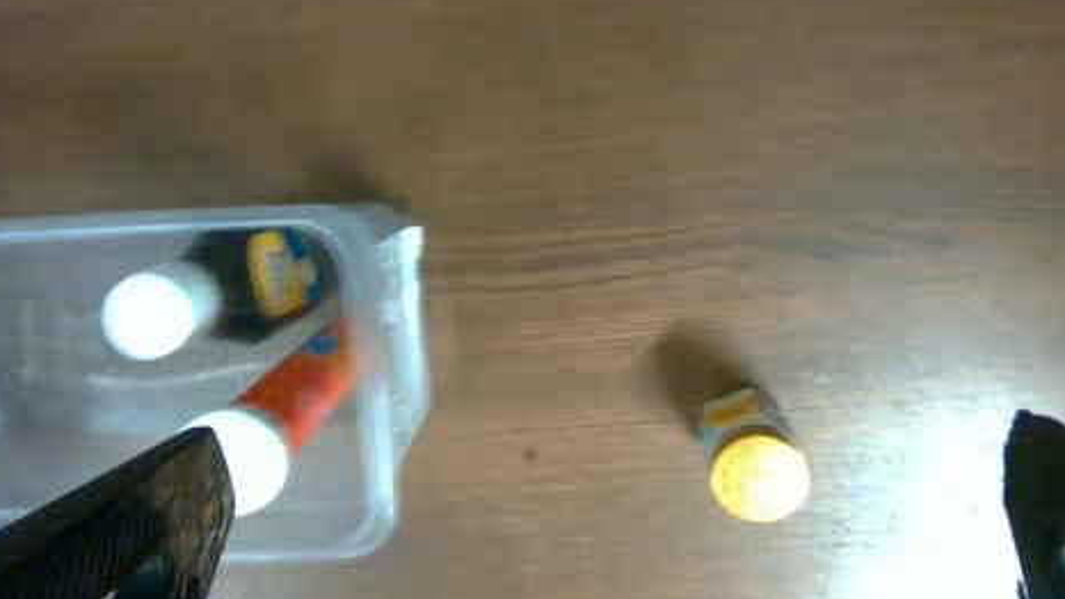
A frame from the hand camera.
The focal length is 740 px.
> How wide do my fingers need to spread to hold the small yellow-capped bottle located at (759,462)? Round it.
4 centimeters
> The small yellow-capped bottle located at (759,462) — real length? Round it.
6 centimeters
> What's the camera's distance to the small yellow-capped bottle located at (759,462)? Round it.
31 centimeters
